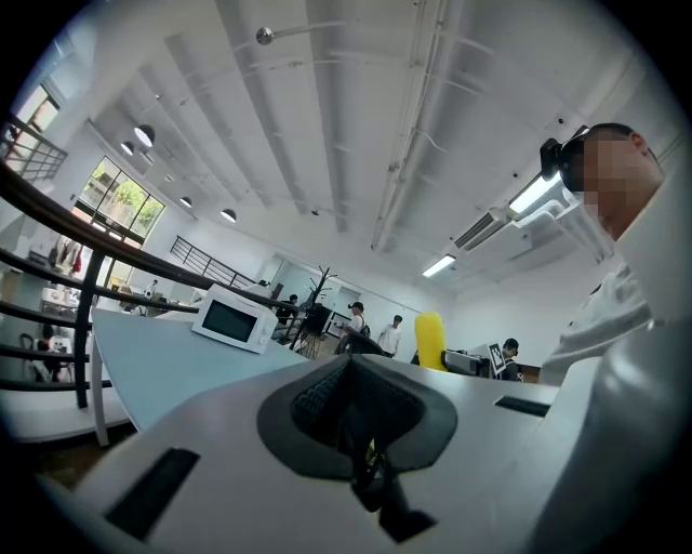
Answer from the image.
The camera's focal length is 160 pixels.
Q1. Farther one, the spot at pixel (x=387, y=291) or the spot at pixel (x=278, y=266)? Tell me briefly.
A1. the spot at pixel (x=278, y=266)

Q2. From this vantage point, how far off is the spot at pixel (x=420, y=308)? Report lengths in metres. Tell me briefly.
A2. Roughly 4.48 meters.

Q3. Is the spot at pixel (x=455, y=329) farther from the camera than the spot at pixel (x=268, y=221)?
A3. No

Q4. What's the distance from my viewpoint to the spot at pixel (x=353, y=235)? Report lengths in metres. Tell me briefly.
A4. 5.10 meters or so.

Q5. If you stretched a string from the spot at pixel (x=278, y=266) straight to the spot at pixel (x=455, y=329), how long would it be? Report lengths in metres. Tell me briefly.
A5. They're about 6.25 meters apart.

Q6. how far the spot at pixel (x=231, y=252) from the spot at pixel (x=353, y=235)
Report lengths in metres. Tell me briefly.
A6. I'd say 4.34 meters.

Q7. From this vantage point, how far off is the spot at pixel (x=231, y=252)? Report lengths in metres. Tell me briefly.
A7. Close to 5.13 meters.

